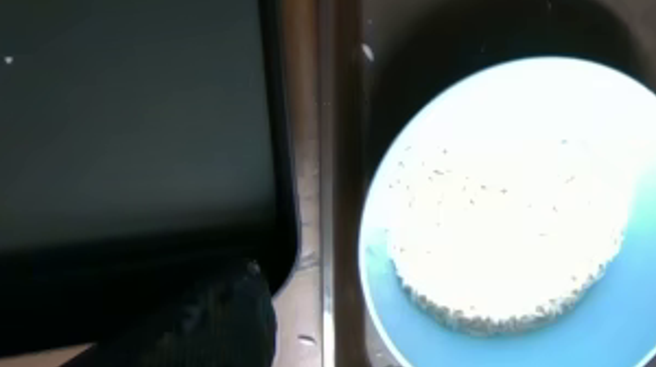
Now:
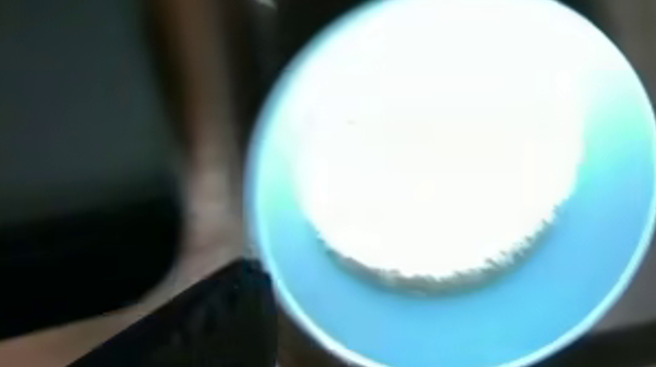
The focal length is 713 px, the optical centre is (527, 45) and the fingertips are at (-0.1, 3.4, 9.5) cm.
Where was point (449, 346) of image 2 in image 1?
out of view
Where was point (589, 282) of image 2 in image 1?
[635, 335]
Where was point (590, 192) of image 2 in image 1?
[634, 253]
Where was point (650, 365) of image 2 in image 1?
out of view
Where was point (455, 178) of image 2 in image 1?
[519, 230]
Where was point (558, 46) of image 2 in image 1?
[624, 118]
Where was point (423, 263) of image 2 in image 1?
[487, 307]
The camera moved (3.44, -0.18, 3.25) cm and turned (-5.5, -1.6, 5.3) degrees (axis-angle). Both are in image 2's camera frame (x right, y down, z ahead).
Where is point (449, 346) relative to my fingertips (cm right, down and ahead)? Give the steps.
Same point in image 1: out of view, so can't triangulate
Depth by eye ≈ 22.5 cm
Right of the camera = (x - centre x) * depth / focal length = (449 - 527) * 22.5 / 713 = -2.5 cm
Down from the camera = (y - centre y) * depth / focal length = (346 - 45) * 22.5 / 713 = 9.5 cm
Offset = (right, down, depth) - fingertips = (-2.5, 9.5, 22.5) - (-0.1, 3.4, 9.5) = (-2.4, 6.1, 13.0) cm
If I closed now, would that point be between the fingertips? no
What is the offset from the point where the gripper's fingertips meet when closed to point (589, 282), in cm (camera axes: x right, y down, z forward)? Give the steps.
Same point in image 1: (635, 335)
Lens distortion: small
Corrected for the turn = (635, 335) rotated by (5.5, 1.6, -5.3) degrees = (674, 248)
Parallax in x = 674 - 589 = 85 px
Pixels from centre = 674 - 527 = 147 px
Depth = (focal length * move right - pixels from centre * move ahead) / parallax = (713 * 3.44 - 147 * 3.25) / 85 = (2452.72 - 477.75) / 85 = 1974.97 / 85 = 23.2 cm
Right of the camera = (x - centre x) * depth / focal length = (589 - 527) * 23.2 / 713 = 2.0 cm
Down from the camera = (y - centre y) * depth / focal length = (282 - 45) * 23.2 / 713 = 7.7 cm
Offset = (right, down, depth) - fingertips = (2.0, 7.7, 23.2) - (-0.1, 3.4, 9.5) = (2.1, 4.3, 13.7) cm
If I closed now, would that point be between the fingertips? no
